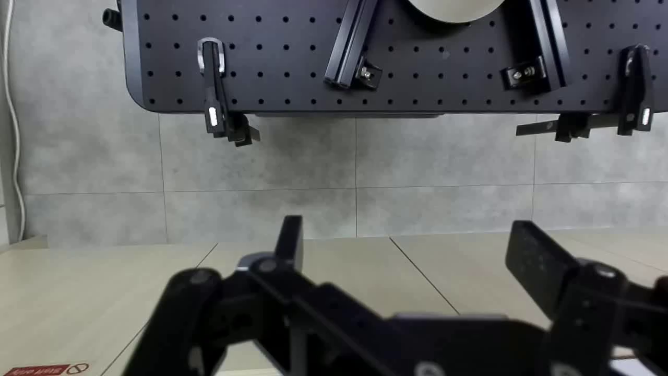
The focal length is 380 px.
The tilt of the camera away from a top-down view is 9°.
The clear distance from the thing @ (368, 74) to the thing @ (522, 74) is 0.13 m.
